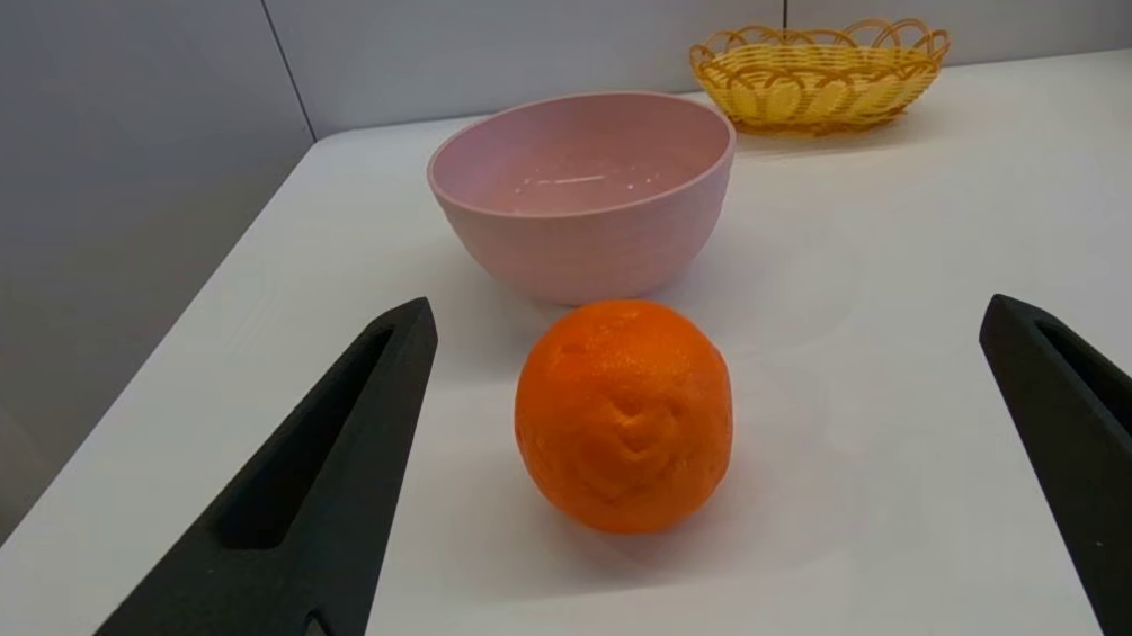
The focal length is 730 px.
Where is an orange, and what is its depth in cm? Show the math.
Location: (625, 400)
Edge pixels: (623, 301), (623, 533)
Span in pixels = 533 - 301 = 232 px
Actual span ≈ 7.6 cm
Distance = focal length × actual span / span in pixels = 730 × 7.6 / 232 = 23.9 cm
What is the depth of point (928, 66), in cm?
49.4
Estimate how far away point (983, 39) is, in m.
0.612
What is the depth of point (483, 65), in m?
0.598
